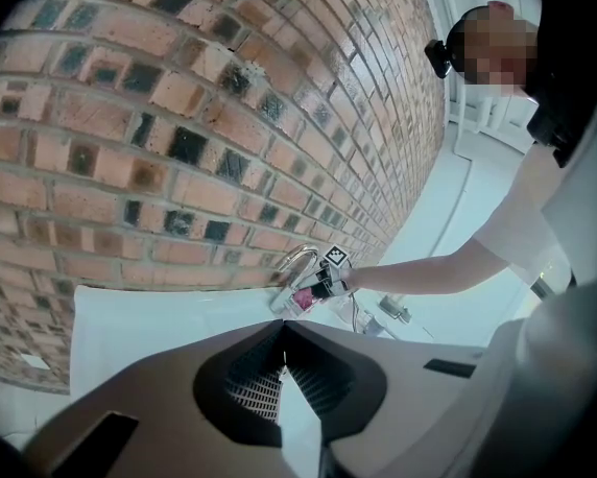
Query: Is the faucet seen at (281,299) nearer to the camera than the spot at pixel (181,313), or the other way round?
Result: spot at pixel (181,313)
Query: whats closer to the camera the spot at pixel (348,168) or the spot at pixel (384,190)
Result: spot at pixel (348,168)
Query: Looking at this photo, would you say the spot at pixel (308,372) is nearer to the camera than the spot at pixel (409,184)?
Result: Yes
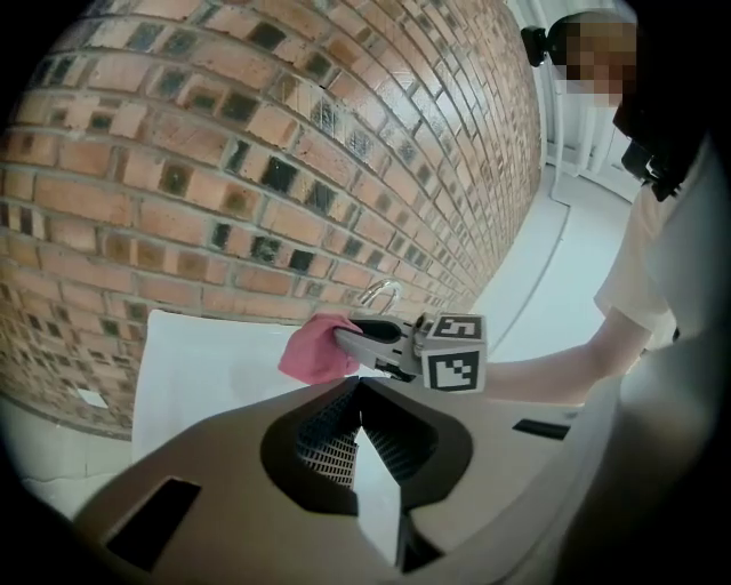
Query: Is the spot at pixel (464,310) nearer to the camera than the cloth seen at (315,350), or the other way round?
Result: cloth seen at (315,350)
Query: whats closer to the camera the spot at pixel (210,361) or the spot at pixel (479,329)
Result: spot at pixel (479,329)
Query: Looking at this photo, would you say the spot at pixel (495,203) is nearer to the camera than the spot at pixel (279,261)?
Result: No
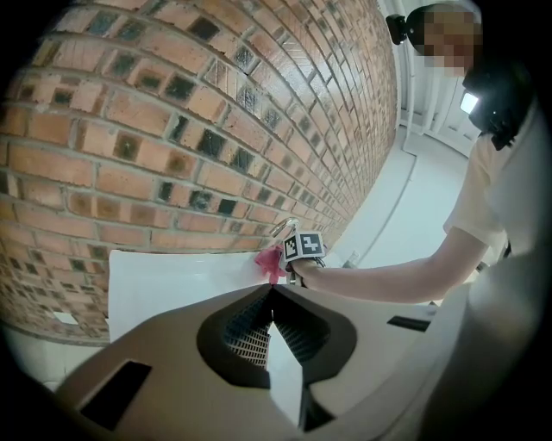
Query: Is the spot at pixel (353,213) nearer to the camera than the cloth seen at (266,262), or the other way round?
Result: cloth seen at (266,262)
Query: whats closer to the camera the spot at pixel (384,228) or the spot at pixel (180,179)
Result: spot at pixel (180,179)
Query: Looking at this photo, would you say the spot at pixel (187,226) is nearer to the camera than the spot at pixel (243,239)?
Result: Yes
